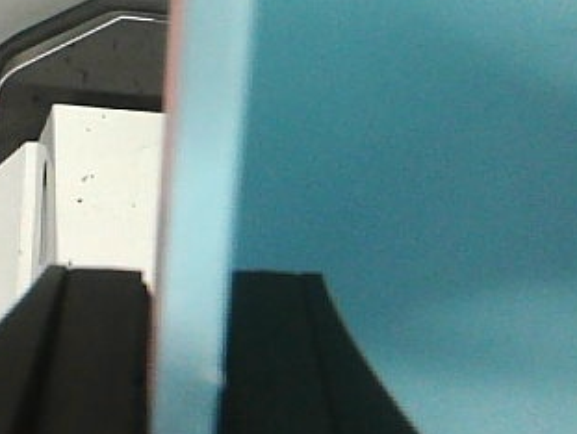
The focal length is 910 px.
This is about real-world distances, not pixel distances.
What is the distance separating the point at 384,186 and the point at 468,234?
0.058 feet

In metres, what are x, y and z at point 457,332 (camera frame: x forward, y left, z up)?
(0.185, -0.032, -0.022)

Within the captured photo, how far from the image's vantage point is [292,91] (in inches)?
7.02

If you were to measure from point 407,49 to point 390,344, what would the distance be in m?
0.058

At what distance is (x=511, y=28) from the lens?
17.1 cm

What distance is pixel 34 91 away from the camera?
838mm

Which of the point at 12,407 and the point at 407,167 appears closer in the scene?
the point at 12,407

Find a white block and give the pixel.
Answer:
[65, 197]

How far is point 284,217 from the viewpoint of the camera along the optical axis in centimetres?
18.5

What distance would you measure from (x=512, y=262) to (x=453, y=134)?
1.06 inches

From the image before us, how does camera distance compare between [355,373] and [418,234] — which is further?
[418,234]

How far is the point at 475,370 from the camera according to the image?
0.614ft

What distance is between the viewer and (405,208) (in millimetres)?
179

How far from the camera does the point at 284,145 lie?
18.1 cm

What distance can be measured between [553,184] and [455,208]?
0.019m

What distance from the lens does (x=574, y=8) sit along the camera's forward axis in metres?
0.172

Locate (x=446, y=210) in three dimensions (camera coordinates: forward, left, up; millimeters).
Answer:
(179, -29, 1)

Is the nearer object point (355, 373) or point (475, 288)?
point (355, 373)
